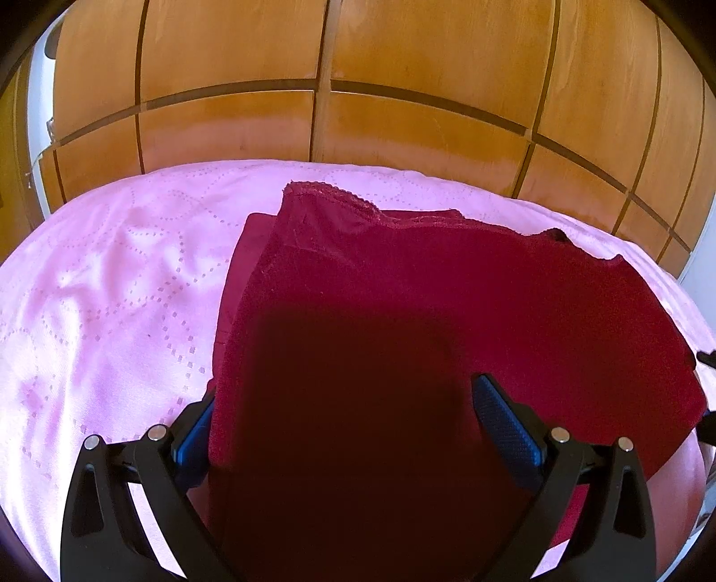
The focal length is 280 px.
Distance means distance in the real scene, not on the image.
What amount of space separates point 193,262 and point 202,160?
39.0 centimetres

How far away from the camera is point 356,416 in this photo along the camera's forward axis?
10.7 centimetres

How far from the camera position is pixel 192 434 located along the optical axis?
0.069 metres

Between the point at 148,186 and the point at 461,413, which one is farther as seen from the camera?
the point at 148,186

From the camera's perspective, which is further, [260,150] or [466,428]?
[260,150]

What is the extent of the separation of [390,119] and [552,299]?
0.404m

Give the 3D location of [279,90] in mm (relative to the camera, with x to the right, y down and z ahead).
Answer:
(-135, -362, 366)

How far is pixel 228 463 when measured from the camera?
3.15 inches

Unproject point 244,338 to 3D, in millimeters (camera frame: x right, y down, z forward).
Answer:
(-53, 18, 121)

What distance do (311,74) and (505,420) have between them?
518mm

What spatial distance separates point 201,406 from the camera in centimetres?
8.3

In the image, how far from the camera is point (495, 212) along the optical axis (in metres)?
0.349

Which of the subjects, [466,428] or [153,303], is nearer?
[466,428]

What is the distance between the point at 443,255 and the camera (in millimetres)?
181

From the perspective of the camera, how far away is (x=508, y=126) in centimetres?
38.8

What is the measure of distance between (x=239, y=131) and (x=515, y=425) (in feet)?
1.832

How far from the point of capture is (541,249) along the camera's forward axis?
0.626ft

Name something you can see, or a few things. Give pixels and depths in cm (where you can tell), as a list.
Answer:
- pink quilted bedspread (112, 291)
- wooden panelled wardrobe (358, 90): 37.1 cm
- dark red garment (403, 314)
